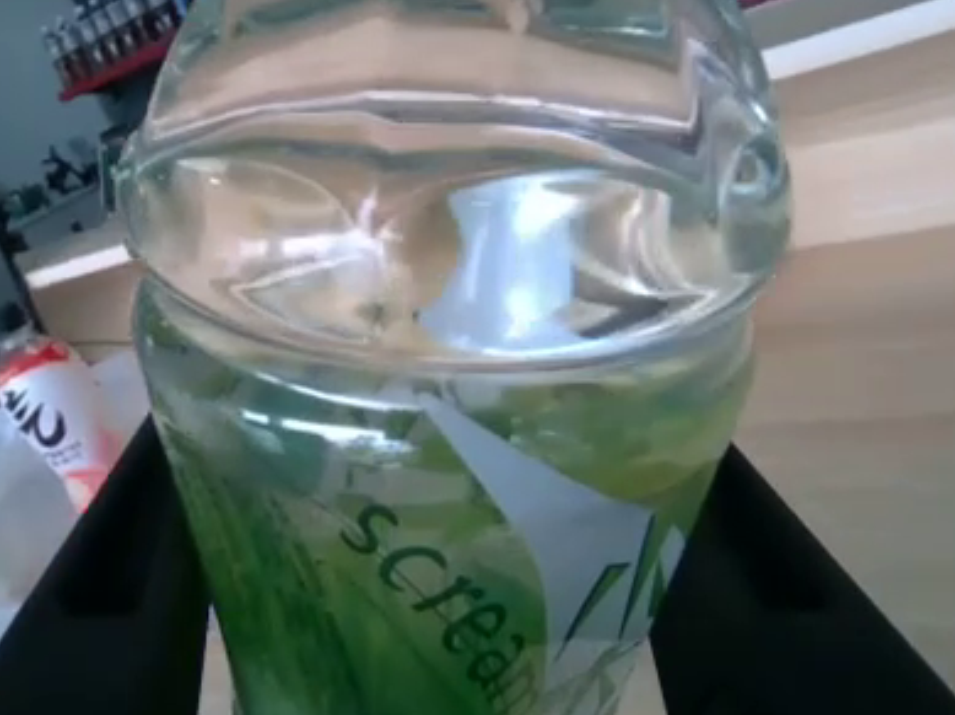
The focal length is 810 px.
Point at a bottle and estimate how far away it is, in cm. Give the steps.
Pixel: (50, 391)
Endpoints: (18, 427), (90, 371)
Apparent span = sqrt((90 - 18)^2 + (427 - 371)^2) = 91 px
Actual span: about 6.2 cm
Distance from the camera = focal length * actual span / apparent span = 810 * 6.2 / 91 = 55.2 cm
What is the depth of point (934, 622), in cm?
32.3
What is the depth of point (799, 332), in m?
0.515
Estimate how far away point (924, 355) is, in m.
0.450
